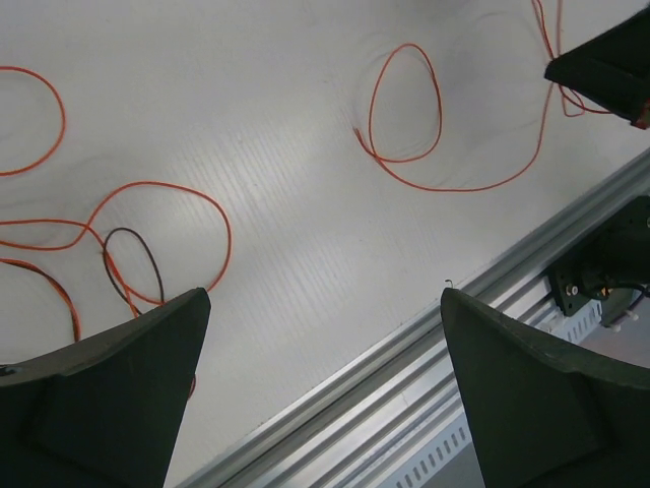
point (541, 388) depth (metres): 0.077
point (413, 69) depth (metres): 0.341
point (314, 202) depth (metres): 0.323
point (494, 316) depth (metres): 0.106
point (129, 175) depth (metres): 0.269
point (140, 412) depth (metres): 0.097
